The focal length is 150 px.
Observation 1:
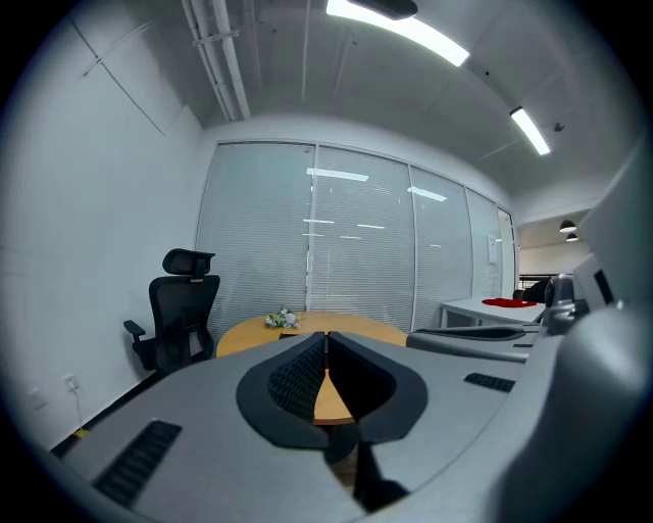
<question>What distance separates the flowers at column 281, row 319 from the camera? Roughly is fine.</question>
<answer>0.8 m.</answer>
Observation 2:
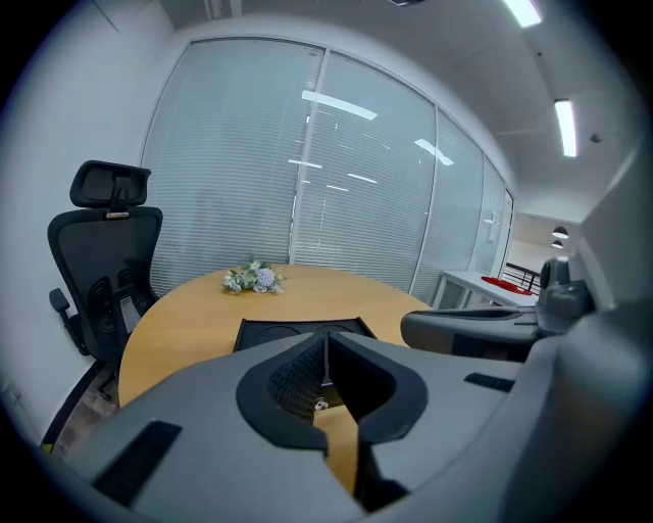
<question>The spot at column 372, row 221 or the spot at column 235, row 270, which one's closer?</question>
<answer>The spot at column 235, row 270.</answer>
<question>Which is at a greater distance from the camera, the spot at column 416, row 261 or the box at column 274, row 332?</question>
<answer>The spot at column 416, row 261.</answer>
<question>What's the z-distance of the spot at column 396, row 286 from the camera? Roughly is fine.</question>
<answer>1.2 m.</answer>
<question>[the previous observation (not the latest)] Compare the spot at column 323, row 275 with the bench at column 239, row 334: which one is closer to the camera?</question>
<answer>The bench at column 239, row 334.</answer>
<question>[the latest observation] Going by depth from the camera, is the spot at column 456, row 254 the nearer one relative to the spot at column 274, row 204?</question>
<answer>No.</answer>
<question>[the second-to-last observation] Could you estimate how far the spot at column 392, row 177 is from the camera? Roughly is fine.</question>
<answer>1.5 m.</answer>
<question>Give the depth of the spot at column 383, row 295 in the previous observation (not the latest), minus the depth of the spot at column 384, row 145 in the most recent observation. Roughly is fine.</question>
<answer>0.5 m.</answer>
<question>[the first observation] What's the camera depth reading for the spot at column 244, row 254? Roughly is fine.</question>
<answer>1.2 m.</answer>
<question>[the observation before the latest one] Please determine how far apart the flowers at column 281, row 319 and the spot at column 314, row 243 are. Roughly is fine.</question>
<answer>0.7 m.</answer>
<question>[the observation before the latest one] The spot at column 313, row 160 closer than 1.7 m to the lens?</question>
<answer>Yes.</answer>
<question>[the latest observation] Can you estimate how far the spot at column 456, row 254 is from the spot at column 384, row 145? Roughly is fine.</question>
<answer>1.4 m.</answer>
